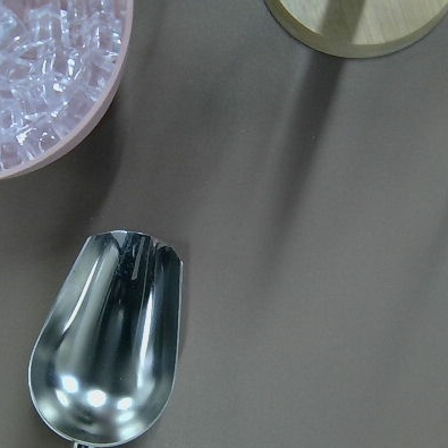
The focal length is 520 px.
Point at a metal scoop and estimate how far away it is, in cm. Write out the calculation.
Location: (107, 346)
Edges: (29, 362), (160, 414)
Span in pixels = √((160 - 29)² + (414 - 362)²) = 141 px
Actual span ≈ 9.6 cm
Distance from the camera = focal length · actual span / span in pixels = 520 · 9.6 / 141 = 35.4 cm
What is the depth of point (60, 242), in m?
0.39
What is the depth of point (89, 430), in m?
0.35
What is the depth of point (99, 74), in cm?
33.0
